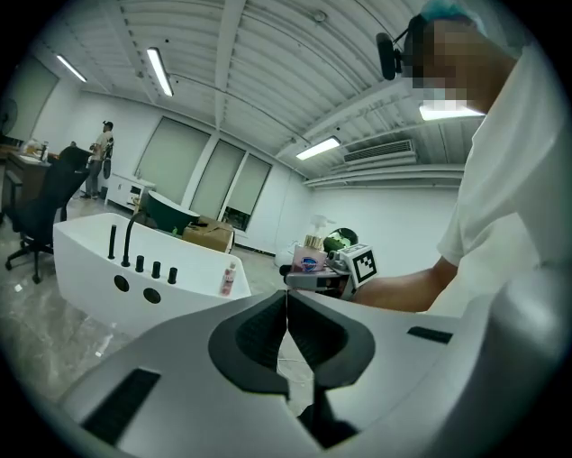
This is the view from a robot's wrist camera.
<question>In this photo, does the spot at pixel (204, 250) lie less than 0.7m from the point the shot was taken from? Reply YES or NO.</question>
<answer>NO</answer>
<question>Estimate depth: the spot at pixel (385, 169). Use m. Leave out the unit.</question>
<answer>1.9</answer>
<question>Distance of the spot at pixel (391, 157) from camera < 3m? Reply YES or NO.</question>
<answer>YES</answer>
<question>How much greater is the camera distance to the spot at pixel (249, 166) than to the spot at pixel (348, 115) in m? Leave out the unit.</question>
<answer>2.0</answer>
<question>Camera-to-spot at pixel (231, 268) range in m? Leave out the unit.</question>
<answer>0.7</answer>
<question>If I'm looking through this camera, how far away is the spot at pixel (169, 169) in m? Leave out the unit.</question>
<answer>2.7</answer>
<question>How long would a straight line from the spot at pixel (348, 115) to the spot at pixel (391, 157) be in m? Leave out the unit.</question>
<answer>0.9</answer>
